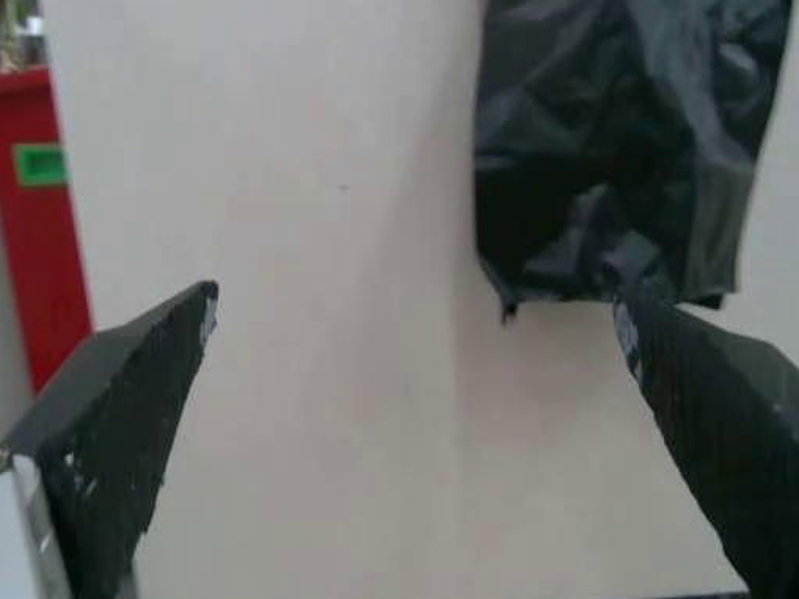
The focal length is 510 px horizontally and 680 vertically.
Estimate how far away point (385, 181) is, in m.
0.53
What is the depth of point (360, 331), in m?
0.57
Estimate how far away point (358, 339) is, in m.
0.57
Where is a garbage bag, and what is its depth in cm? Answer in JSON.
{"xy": [634, 33], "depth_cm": 37.3}
